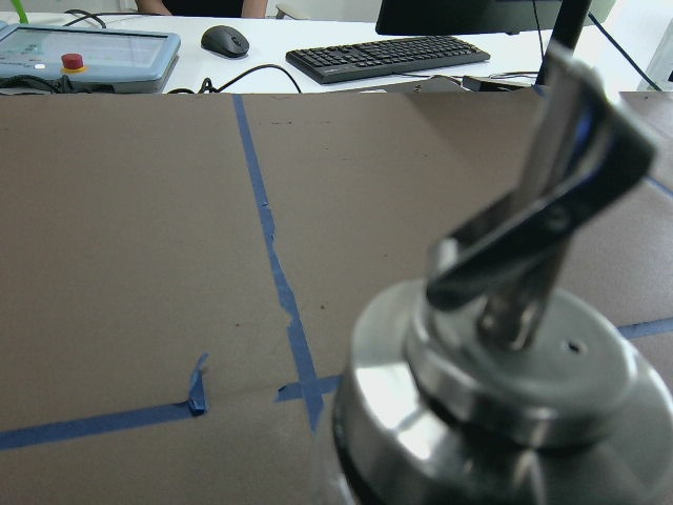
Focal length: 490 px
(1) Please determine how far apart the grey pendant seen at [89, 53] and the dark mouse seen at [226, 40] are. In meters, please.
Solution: About 0.254 meters apart.
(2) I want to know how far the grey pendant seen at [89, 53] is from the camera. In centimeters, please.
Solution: The depth is 80.4 centimeters.
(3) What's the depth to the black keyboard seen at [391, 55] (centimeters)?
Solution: Close to 98.6 centimeters.
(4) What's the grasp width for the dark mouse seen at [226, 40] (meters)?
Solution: 0.094 meters or so.
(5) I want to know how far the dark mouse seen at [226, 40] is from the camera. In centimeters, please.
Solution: About 94.5 centimeters.
